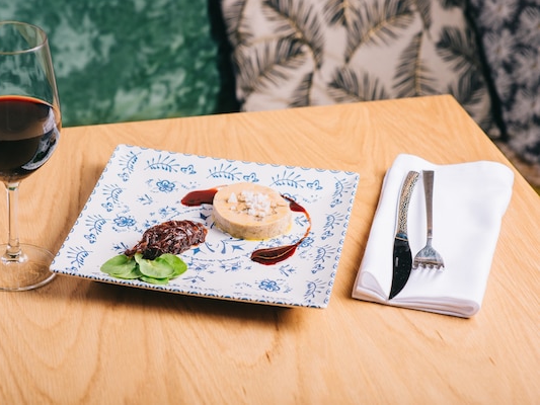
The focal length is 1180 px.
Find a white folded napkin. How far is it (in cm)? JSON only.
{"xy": [452, 235], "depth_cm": 105.7}
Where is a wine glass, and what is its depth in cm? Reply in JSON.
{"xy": [9, 135], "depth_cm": 92.8}
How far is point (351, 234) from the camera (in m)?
1.07
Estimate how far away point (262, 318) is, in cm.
96.1
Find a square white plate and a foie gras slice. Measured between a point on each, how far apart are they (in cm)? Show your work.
Square white plate: pixel (221, 254), depth ≈ 102.3 cm
Foie gras slice: pixel (250, 212), depth ≈ 104.9 cm
Gap in the image plane ≈ 4.5 cm
Depth gap = 104.9 - 102.3 = 2.6 cm
Total distance = sqrt(gap in the image plane^2 + depth gap^2) = sqrt(4.5^2 + 2.6^2) = 5.2 cm
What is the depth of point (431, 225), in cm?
105.9
